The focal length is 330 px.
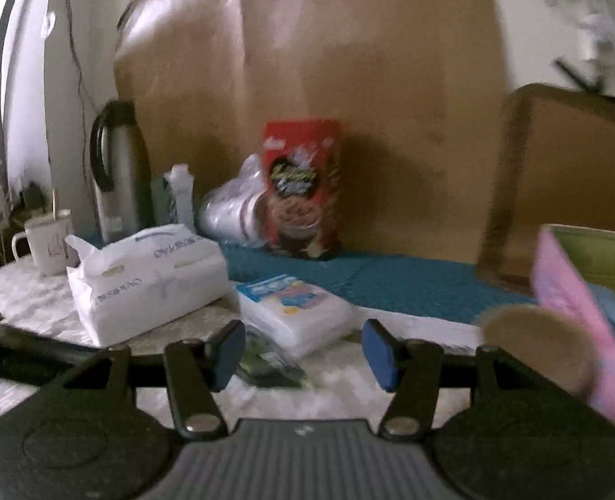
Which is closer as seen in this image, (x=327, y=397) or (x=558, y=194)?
(x=327, y=397)

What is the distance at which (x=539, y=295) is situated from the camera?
11.55 inches

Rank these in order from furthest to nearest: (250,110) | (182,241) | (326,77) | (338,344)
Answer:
(250,110)
(326,77)
(182,241)
(338,344)

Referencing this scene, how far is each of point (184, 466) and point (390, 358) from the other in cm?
6.5

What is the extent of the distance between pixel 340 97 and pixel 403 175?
0.149 metres

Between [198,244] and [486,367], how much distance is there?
0.297 m

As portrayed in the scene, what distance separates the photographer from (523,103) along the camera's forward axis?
0.352 metres

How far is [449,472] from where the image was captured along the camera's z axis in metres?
0.042

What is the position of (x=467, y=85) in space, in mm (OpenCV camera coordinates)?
(218, -223, 382)

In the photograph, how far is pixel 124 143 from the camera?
51.1cm

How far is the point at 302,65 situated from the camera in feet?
1.521

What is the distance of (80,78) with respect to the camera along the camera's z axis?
0.604 metres

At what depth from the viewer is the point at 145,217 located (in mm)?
571

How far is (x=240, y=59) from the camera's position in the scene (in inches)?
19.60

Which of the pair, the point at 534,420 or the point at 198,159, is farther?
the point at 198,159

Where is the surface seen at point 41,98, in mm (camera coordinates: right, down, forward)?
(-624, -352, 542)

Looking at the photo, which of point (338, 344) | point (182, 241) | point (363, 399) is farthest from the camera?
point (182, 241)

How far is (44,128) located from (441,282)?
2.796ft

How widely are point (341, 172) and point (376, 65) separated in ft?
0.562

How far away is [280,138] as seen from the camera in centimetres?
40.7

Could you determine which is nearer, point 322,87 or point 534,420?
point 534,420

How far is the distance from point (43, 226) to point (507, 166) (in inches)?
26.36

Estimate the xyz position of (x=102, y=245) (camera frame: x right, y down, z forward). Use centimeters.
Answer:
(-37.5, -0.6, 53.3)
